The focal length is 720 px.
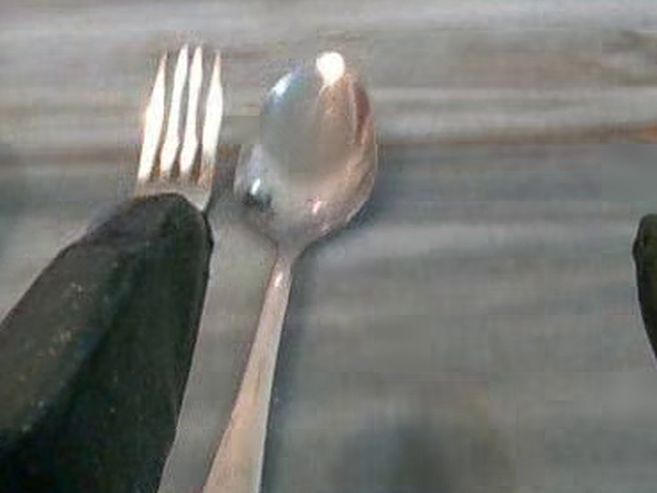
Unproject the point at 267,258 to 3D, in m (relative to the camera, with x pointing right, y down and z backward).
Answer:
(-0.015, 0.003, -0.175)

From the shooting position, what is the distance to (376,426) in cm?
13.6

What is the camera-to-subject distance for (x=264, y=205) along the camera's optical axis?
18.5cm

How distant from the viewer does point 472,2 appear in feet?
0.953

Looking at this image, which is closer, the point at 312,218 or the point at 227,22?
the point at 312,218

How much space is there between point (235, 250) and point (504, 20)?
0.160m

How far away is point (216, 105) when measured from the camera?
22.1 centimetres

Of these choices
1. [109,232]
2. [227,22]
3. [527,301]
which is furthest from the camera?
[227,22]

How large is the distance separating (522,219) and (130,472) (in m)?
0.128

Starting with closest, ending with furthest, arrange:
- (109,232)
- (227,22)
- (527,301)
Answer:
(109,232), (527,301), (227,22)

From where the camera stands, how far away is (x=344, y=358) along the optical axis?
149 millimetres

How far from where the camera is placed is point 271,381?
0.479 feet

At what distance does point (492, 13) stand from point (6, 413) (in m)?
0.262

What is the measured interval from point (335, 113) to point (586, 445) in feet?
0.386

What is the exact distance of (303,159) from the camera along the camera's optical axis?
0.195 m

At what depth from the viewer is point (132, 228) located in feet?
0.279

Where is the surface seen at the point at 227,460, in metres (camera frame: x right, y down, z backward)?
(-0.018, 0.038, -0.132)

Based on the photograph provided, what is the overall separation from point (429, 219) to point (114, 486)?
4.86 inches

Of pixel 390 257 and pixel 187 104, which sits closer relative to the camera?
pixel 390 257

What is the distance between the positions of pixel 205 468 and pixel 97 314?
2.80 inches

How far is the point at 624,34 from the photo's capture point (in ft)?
0.844

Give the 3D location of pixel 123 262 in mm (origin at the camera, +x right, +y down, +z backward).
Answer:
(-21, 2, -76)

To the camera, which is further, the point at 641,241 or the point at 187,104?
the point at 187,104
